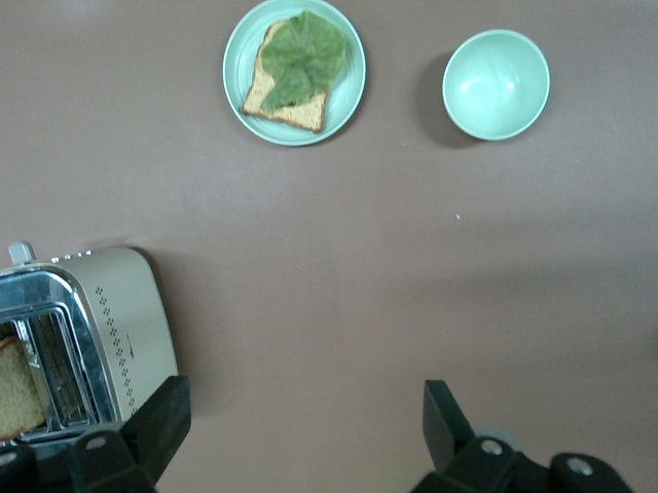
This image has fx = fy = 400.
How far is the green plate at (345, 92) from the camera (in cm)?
56.1
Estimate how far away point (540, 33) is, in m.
0.548
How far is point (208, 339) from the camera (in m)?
0.634
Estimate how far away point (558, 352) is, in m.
0.606
